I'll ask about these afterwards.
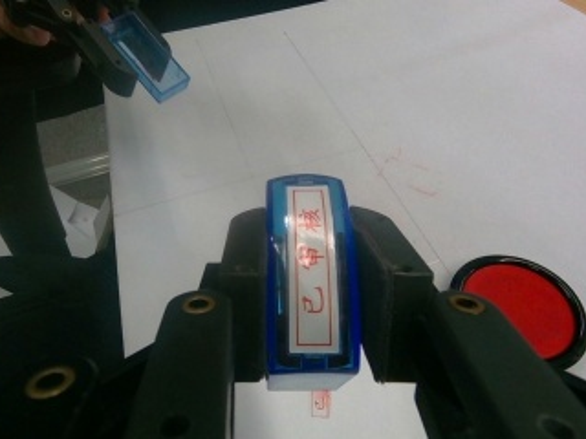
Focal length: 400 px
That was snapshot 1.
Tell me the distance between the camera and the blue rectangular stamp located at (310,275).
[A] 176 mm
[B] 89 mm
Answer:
[B] 89 mm
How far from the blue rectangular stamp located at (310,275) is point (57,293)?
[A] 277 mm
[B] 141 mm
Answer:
[A] 277 mm
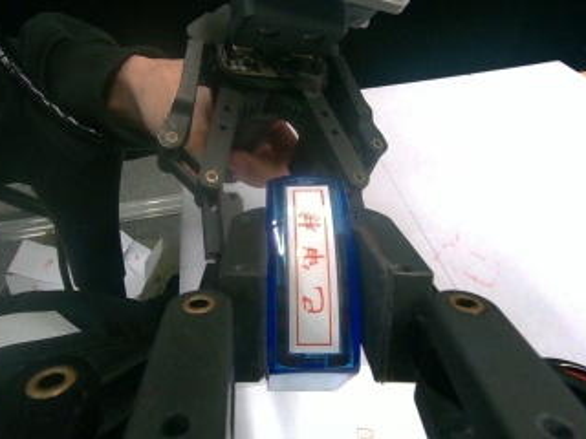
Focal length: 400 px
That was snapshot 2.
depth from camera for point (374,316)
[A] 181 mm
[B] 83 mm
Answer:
[B] 83 mm
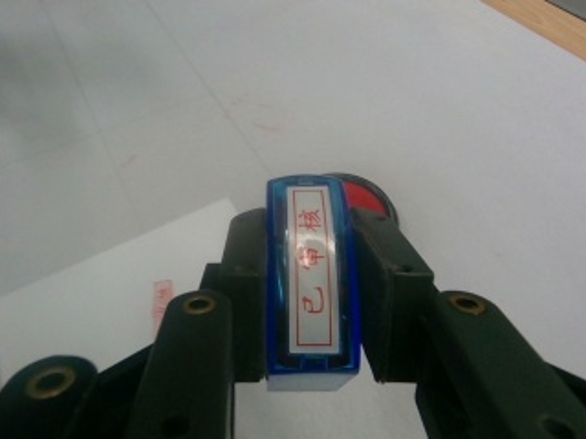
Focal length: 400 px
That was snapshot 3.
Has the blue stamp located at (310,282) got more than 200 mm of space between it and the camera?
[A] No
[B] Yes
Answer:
[A] No
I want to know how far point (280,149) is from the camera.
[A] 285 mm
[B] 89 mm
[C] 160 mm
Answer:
[A] 285 mm
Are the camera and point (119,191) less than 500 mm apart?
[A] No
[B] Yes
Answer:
[B] Yes
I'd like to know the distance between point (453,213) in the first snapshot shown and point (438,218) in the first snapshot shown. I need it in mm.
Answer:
12 mm
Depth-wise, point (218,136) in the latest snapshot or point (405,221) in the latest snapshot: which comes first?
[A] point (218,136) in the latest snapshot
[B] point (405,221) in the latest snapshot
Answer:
[B] point (405,221) in the latest snapshot
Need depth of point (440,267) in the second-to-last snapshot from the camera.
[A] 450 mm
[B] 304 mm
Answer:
[B] 304 mm
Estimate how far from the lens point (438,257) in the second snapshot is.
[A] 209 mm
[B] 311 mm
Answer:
[B] 311 mm
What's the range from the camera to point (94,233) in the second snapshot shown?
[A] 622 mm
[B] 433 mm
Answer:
[B] 433 mm
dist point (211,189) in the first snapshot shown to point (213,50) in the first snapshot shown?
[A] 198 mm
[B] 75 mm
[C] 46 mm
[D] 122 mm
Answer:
[A] 198 mm
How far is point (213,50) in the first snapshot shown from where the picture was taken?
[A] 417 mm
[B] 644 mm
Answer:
[A] 417 mm
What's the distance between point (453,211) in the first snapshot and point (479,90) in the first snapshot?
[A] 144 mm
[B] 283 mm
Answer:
[A] 144 mm
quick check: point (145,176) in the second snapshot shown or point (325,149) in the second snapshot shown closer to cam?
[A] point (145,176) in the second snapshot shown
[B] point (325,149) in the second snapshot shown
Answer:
[B] point (325,149) in the second snapshot shown
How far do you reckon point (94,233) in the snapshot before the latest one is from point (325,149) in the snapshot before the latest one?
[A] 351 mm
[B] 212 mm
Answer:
[A] 351 mm
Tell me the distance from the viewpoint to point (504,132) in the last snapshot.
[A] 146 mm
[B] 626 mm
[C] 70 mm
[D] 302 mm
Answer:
[D] 302 mm
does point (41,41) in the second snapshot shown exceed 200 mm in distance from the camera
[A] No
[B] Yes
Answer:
[B] Yes
